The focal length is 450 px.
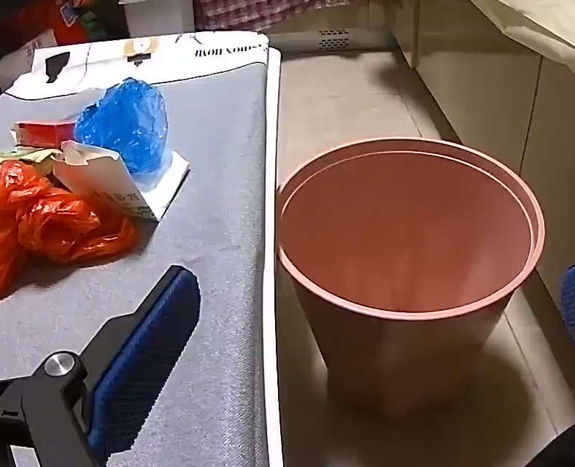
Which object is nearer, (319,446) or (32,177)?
(32,177)

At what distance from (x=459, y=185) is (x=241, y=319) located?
318 mm

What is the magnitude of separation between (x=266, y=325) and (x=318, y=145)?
78.6 centimetres

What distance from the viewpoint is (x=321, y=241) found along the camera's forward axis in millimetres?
508

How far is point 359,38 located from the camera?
4.509 feet

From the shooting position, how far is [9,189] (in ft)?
0.938

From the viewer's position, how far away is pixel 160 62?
61.3 cm

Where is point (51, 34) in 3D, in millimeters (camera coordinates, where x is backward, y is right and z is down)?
(-867, -574, -417)

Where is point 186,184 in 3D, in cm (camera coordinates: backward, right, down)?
(-38.5, -8.9, -4.0)

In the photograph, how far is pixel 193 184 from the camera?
0.383 m

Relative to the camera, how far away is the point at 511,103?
21.02 inches

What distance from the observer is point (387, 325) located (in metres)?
0.314

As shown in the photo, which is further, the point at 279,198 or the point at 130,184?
the point at 279,198

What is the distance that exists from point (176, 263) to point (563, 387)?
49.4 centimetres

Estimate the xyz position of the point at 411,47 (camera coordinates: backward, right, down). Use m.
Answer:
(-1.013, 0.302, -0.461)

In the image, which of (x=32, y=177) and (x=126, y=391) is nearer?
(x=126, y=391)

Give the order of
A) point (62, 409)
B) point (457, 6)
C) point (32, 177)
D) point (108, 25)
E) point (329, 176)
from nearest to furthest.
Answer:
1. point (62, 409)
2. point (32, 177)
3. point (329, 176)
4. point (457, 6)
5. point (108, 25)

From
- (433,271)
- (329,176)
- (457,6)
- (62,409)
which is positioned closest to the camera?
(62,409)

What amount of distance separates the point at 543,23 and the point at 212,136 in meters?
0.325

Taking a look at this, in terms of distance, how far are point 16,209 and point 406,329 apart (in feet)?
0.971

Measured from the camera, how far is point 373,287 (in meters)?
0.593

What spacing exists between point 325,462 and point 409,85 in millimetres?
1028

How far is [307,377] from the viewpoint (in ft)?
1.870
